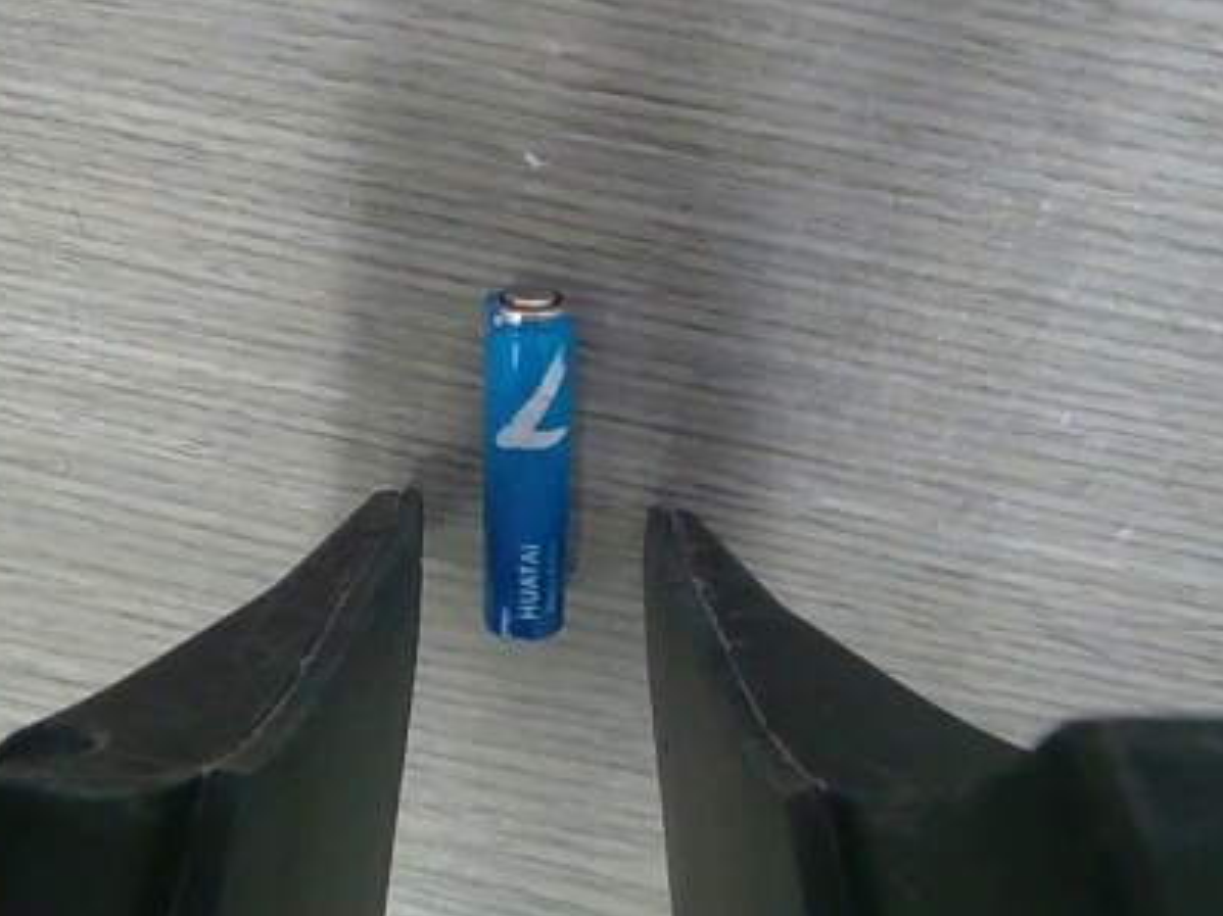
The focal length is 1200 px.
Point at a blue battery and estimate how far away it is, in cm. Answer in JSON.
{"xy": [528, 323], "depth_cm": 13.7}
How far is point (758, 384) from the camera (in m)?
0.144
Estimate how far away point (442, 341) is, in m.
0.145
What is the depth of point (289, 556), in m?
0.157
